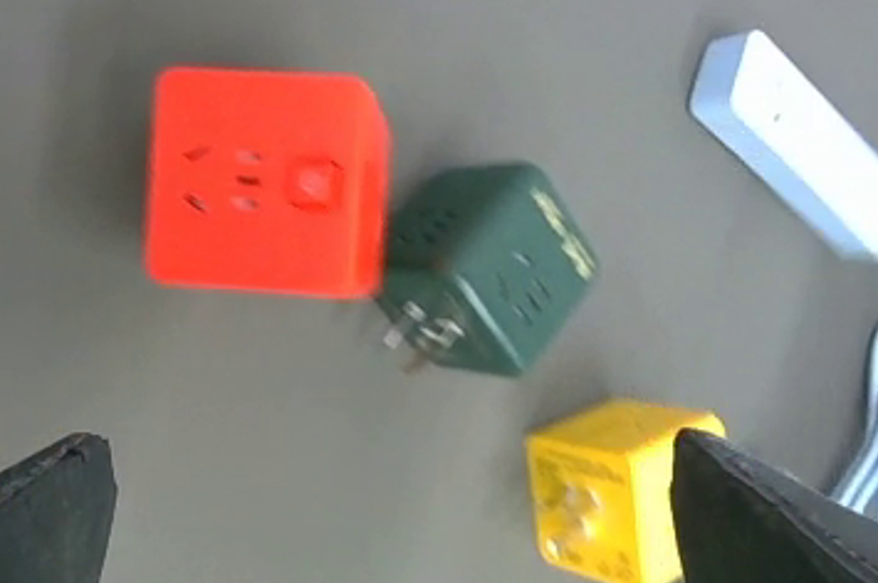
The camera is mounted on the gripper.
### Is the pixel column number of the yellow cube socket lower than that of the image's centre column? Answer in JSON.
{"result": "no"}

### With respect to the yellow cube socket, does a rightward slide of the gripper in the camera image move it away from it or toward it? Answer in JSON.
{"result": "toward it"}

